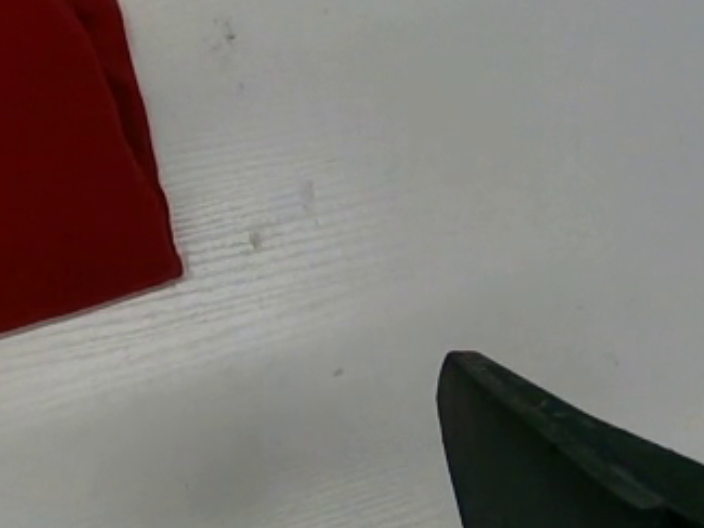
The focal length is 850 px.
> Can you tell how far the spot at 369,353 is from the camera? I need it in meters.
The spot at 369,353 sits about 0.346 meters away.
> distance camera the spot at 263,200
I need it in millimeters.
Looks like 344 millimeters.
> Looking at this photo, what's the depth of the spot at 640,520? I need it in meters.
I'd say 0.084 meters.
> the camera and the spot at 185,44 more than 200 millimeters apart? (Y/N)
Y.
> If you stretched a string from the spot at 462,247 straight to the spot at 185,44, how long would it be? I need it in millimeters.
Close to 141 millimeters.
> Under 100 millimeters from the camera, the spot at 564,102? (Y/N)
N.
